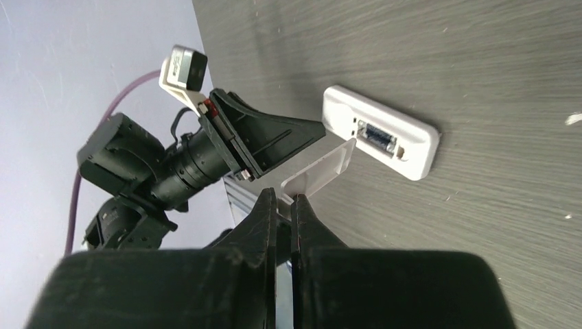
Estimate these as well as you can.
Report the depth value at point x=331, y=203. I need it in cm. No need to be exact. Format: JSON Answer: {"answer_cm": 40}
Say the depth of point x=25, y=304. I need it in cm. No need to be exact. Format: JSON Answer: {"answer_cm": 59}
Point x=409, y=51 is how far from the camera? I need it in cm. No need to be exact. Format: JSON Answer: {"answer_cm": 24}
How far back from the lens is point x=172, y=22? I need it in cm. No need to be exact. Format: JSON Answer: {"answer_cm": 62}
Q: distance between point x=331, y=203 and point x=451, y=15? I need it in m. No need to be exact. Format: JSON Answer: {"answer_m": 0.26}
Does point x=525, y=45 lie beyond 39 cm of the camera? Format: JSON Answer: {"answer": false}
